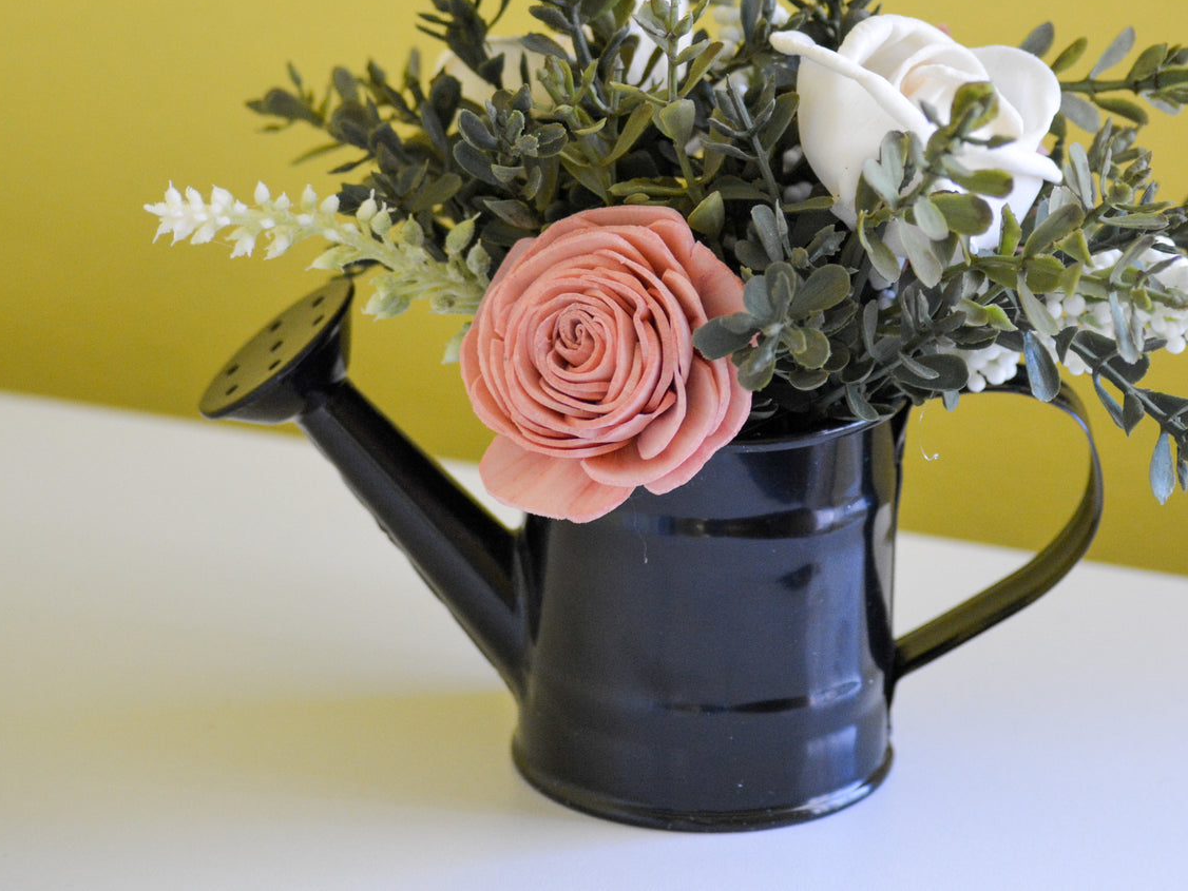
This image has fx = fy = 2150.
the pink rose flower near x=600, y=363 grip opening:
6.7 cm
